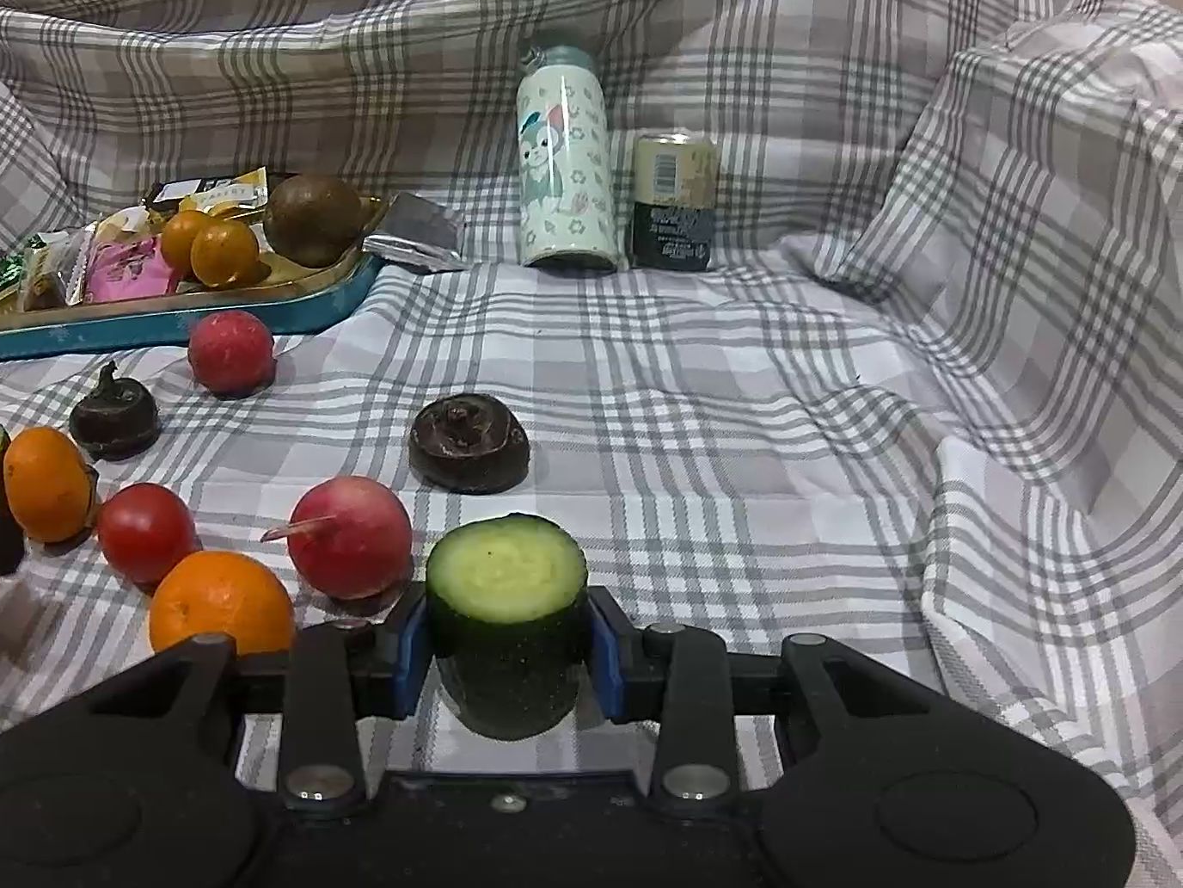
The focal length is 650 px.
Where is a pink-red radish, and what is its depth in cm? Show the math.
Position in the image: (349, 538)
Opposite edges: (305, 584), (398, 498)
Span in the image = √((398 - 305)² + (584 - 498)²) = 127 px
True span ≈ 3.6 cm
Distance = focal length · true span / span in the image = 650 · 3.6 / 127 = 18.4 cm
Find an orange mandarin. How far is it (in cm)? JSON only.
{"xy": [49, 484], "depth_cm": 18.3}
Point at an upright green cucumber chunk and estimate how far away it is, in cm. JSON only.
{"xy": [506, 624], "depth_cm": 11.4}
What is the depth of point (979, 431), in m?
0.25
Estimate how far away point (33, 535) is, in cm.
18.6
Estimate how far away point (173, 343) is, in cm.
32.0
